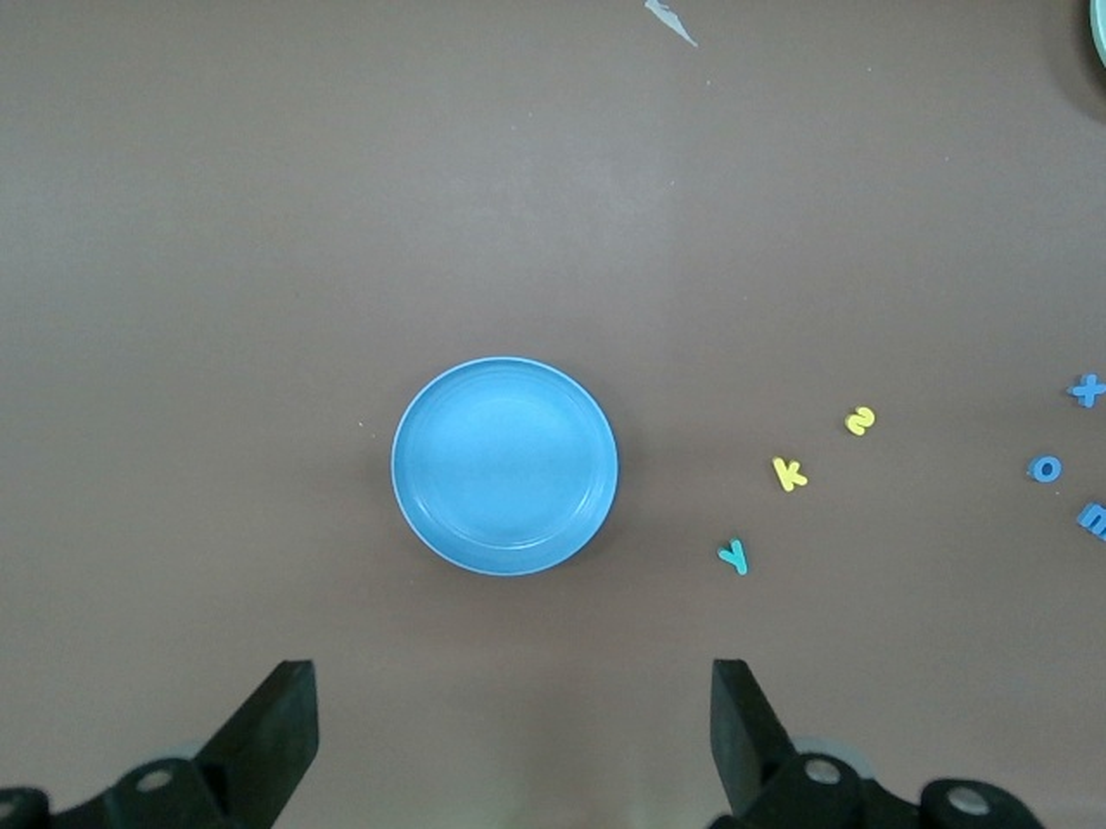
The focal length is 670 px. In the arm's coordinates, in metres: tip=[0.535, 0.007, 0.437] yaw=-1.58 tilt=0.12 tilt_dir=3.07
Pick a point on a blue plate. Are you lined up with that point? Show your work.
Blue plate: at (505, 456)
Where the gripper would land: (549, 392)
Gap right in the picture ≈ -0.041 m
Gap up in the picture ≈ -0.058 m
Picture right, in the arm's axes = (cos(yaw), sin(yaw)) = (cos(-1.58), sin(-1.58)) = (-0.009, -1.000)
Picture up, in the arm's axes = (-sin(yaw), cos(yaw)) = (1.000, -0.009)
Move = gap right · picture right + gap up · picture up = -0.041 · (-0.009, -1.000) + (-0.058) · (1.000, -0.009) = (-0.058, 0.042) m
Goal = tip + move = (0.535, 0.007) + (-0.058, 0.042) = (0.477, 0.049) m
Distance to move = √((-0.058)² + 0.042²) = 0.072 m
Lined up (within 0.02 m)? 0.072 ≥ 0.02, so no
